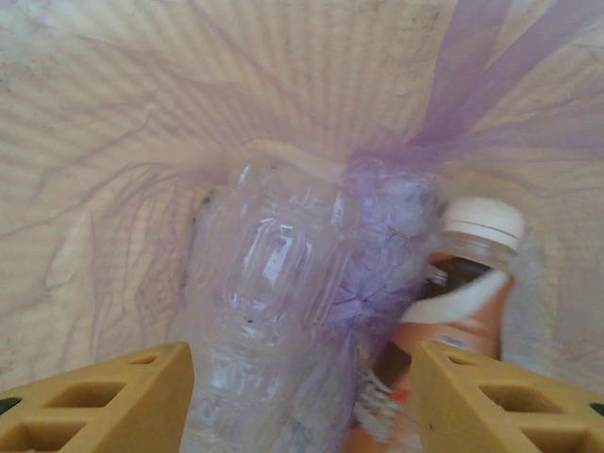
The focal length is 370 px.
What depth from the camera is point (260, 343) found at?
179mm

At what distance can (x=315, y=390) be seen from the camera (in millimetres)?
193

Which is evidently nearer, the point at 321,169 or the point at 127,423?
the point at 127,423

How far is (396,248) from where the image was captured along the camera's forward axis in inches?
7.53

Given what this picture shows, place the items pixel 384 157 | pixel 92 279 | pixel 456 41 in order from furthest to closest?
pixel 384 157, pixel 92 279, pixel 456 41

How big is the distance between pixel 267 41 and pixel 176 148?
0.06 m

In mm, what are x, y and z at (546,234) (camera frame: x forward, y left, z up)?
(165, -111, -5)

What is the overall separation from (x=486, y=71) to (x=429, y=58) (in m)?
0.01

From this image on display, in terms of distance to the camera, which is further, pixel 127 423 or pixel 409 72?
pixel 409 72

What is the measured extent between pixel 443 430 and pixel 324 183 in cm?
12.1

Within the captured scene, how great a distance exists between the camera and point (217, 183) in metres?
0.18

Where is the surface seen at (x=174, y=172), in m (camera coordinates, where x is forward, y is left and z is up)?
(0.151, 0.051, 0.021)

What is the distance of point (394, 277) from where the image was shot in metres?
0.19

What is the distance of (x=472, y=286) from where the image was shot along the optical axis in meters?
0.16

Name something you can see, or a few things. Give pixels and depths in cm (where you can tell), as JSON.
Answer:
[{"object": "brown bottle", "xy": [453, 312]}, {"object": "bag", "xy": [124, 142], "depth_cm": 11.4}, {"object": "clear bottle", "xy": [275, 302]}]

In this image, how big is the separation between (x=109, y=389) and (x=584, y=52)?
120mm

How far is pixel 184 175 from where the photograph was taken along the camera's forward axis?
0.520 feet

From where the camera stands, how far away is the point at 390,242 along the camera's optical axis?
0.19 meters
